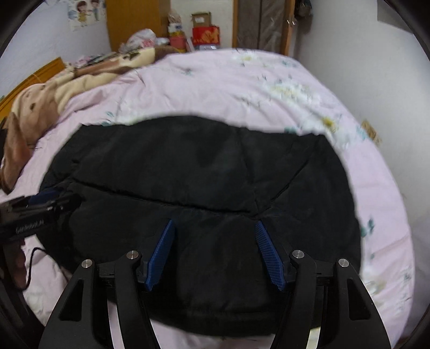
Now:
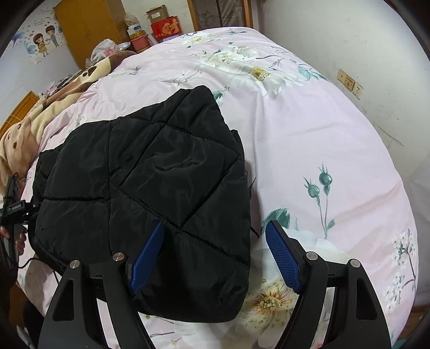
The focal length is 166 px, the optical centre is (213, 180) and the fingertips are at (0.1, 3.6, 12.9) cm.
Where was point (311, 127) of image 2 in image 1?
[366, 184]
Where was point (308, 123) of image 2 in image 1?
[364, 180]
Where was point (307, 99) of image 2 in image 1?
[364, 159]
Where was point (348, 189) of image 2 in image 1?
[381, 233]
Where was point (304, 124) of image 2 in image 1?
[362, 180]
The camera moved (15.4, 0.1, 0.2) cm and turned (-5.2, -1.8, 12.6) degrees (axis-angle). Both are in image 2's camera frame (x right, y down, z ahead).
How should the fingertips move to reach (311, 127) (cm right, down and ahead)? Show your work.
Same point in image 1: (366, 184)
Lens distortion: too large to triangulate
Depth by eye ≈ 20.9 cm
Right of the camera ≈ 14.7 cm
Down from the camera ≈ -7.9 cm
Offset = (right, down, depth) - fingertips = (14.7, -7.9, 20.9) - (0.1, 3.6, 12.9) = (14.6, -11.5, 8.0) cm
Would closing now pinch that exact spot? no
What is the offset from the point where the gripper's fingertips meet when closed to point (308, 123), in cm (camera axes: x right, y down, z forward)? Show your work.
Same point in image 1: (364, 180)
Lens distortion: too large to triangulate
Depth by eye ≈ 21.3 cm
Right of the camera ≈ 14.5 cm
Down from the camera ≈ -8.6 cm
Offset = (right, down, depth) - fingertips = (14.5, -8.6, 21.3) - (0.1, 3.6, 12.9) = (14.4, -12.2, 8.4) cm
Would closing now pinch that exact spot? no
